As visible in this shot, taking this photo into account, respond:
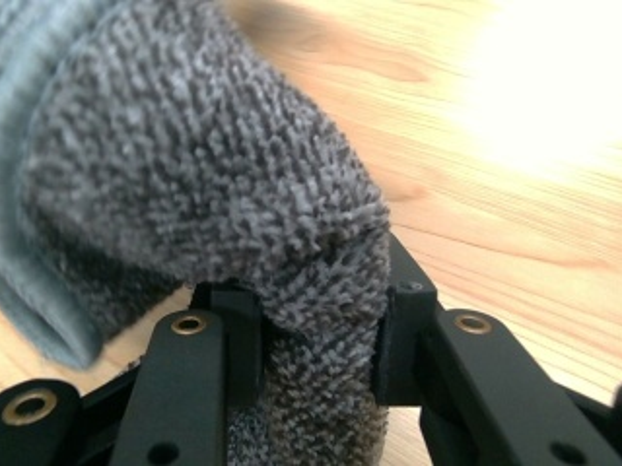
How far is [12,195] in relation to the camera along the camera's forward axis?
65 millimetres

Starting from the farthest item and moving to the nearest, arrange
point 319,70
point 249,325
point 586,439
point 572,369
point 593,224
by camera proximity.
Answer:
1. point 319,70
2. point 593,224
3. point 572,369
4. point 249,325
5. point 586,439

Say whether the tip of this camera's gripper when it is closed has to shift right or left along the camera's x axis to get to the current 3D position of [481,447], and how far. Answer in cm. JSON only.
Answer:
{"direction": "right", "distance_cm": 2.3}

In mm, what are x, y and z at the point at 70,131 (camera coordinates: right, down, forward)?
(-35, -15, 59)

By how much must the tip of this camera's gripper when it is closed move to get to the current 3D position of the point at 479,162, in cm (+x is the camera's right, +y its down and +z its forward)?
(6.9, -3.5, 6.4)

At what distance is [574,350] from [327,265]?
0.12m

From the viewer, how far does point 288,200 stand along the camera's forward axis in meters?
0.06

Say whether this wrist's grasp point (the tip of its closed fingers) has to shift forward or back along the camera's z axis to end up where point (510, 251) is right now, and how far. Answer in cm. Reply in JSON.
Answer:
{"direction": "forward", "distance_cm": 4.7}

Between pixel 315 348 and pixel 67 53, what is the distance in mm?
61

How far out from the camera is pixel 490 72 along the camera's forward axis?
0.20 m

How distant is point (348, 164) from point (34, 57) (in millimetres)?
50

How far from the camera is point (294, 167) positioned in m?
0.06

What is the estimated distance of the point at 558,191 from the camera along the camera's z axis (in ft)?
0.56

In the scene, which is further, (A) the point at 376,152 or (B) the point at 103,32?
(A) the point at 376,152

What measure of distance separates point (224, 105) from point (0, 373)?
14.3 cm

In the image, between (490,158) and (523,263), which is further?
(490,158)

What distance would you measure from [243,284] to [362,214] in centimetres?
2.4

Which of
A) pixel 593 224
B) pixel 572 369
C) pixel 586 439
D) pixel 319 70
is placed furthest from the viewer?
pixel 319 70

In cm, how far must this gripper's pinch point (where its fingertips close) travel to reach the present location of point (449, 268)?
6.7

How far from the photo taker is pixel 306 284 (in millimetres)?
69

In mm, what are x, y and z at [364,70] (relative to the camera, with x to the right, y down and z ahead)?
(25, -77, 202)

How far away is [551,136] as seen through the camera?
18.3cm

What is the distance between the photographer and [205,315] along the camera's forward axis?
73 millimetres

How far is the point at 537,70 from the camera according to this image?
20.0cm

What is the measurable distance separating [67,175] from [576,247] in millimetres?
165

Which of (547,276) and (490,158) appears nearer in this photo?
(547,276)

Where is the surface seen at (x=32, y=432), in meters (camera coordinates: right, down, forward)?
(-0.035, 0.025, 0.050)
